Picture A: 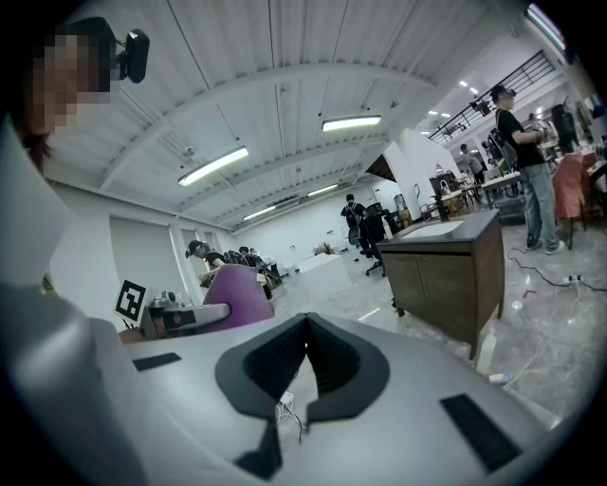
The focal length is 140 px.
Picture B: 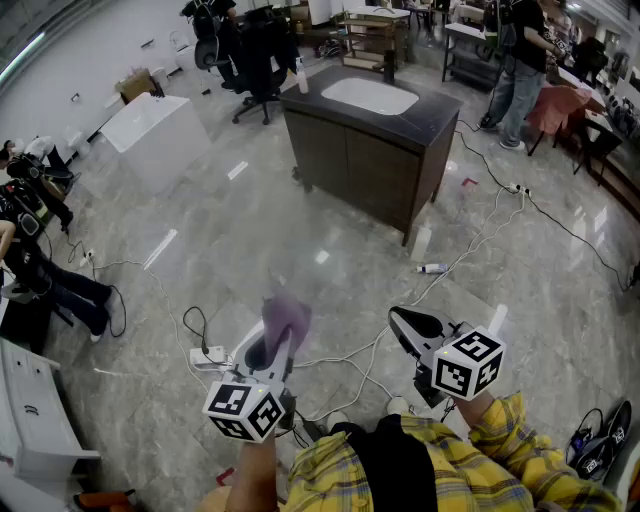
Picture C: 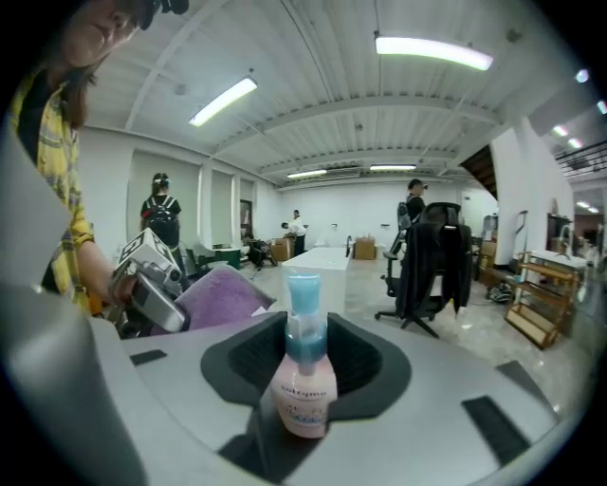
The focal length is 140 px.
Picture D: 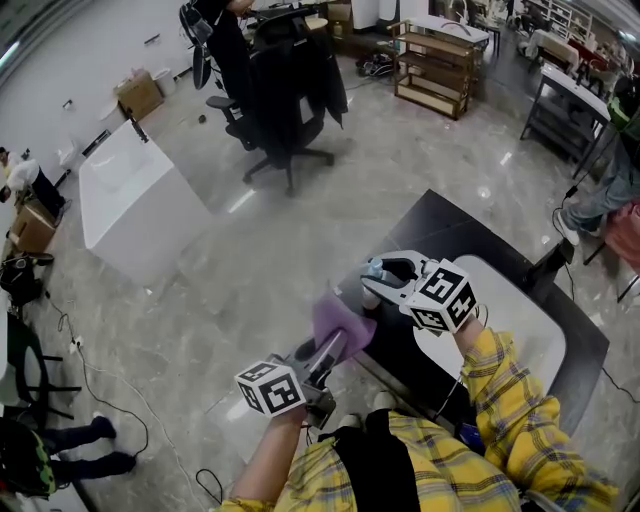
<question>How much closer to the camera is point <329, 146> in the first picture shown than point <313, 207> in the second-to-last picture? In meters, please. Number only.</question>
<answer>1.91</answer>
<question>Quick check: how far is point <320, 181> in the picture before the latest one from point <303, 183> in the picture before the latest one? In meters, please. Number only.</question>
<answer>0.62</answer>
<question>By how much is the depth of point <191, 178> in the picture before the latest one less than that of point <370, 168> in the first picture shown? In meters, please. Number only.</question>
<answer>2.26</answer>
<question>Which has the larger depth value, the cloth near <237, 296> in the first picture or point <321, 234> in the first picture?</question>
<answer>point <321, 234> in the first picture</answer>
